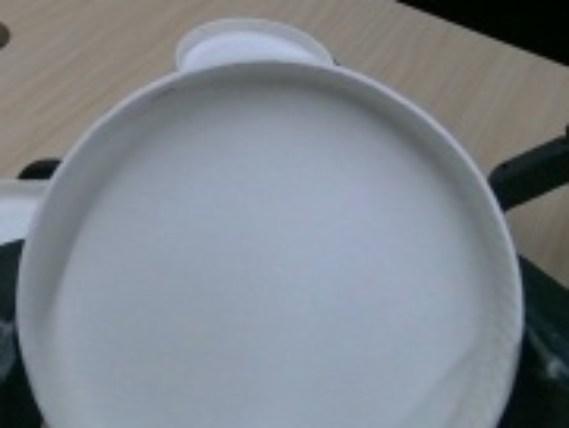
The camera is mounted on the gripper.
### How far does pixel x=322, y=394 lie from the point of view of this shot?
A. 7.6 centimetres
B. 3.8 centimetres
A

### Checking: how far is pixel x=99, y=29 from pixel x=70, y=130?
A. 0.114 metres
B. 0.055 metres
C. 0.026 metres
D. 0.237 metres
A

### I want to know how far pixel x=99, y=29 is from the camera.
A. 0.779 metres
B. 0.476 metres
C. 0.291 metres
B

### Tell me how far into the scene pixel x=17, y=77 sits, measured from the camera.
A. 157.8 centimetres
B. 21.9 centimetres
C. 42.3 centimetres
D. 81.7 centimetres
C

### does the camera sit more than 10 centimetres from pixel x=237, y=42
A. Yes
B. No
A

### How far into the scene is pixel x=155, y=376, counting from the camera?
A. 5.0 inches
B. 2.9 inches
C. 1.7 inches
B

